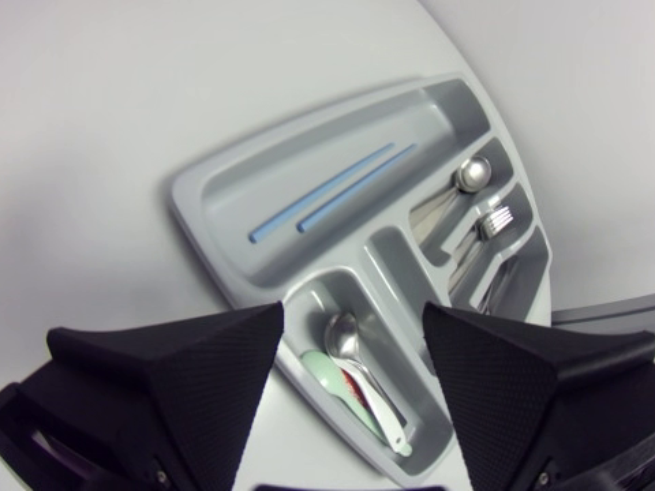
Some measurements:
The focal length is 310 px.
Operator: The surface at (x=408, y=377) is further than the surface at (x=107, y=276) by how much?
Options: 4.3 centimeters | 3.0 centimeters | 6.3 centimeters
Robot: 6.3 centimeters
Operator: Pick the farther one: the surface at (x=547, y=112) or the surface at (x=523, y=213).
Options: the surface at (x=547, y=112) | the surface at (x=523, y=213)
Robot: the surface at (x=547, y=112)
Operator: How much distance separates the camera from the surface at (x=206, y=351)?
Options: 6.6 centimeters | 10.3 centimeters
Robot: 6.6 centimeters
Operator: Judging from the image, how far is the surface at (x=107, y=276) from the surface at (x=547, y=112)?
Options: 110.7 centimeters | 68.7 centimeters | 42.7 centimeters
Robot: 68.7 centimeters
